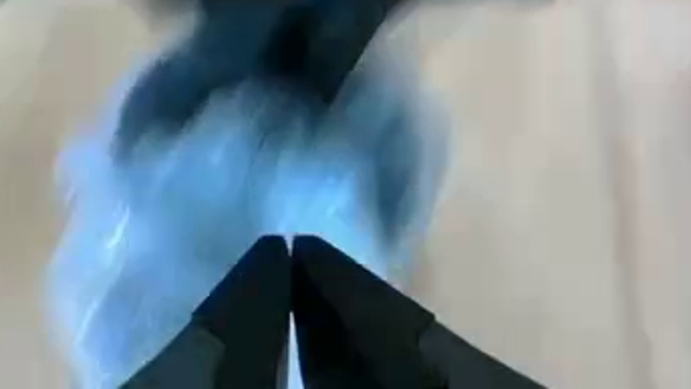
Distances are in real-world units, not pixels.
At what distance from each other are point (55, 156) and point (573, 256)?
227 millimetres

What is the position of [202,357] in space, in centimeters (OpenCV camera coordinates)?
(-1.4, 1.6, 6.5)

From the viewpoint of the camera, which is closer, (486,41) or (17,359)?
(17,359)

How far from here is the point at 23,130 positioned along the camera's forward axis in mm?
269

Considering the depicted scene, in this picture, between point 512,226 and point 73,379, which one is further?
point 512,226

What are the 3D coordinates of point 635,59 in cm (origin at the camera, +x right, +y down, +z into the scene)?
(14.1, -6.8, 34.7)

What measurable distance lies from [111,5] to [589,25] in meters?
0.240

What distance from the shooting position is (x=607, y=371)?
28.4 centimetres

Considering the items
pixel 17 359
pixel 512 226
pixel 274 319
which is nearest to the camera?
pixel 274 319

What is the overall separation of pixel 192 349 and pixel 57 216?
0.720ft

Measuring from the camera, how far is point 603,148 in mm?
323

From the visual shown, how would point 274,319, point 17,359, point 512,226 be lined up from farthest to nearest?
1. point 512,226
2. point 17,359
3. point 274,319

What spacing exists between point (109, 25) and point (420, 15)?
154 mm

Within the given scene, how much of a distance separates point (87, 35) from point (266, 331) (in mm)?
263

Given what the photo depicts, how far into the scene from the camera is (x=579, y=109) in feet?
1.081

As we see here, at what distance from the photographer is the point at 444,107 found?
315mm

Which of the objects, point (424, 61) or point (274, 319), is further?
point (424, 61)

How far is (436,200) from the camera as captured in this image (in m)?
0.297

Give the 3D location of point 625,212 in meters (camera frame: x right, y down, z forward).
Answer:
(0.121, 0.007, 0.313)

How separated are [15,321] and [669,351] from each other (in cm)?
26.2

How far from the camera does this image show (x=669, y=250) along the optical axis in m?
0.310

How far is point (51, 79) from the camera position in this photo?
11.02 inches

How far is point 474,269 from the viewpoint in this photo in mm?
289
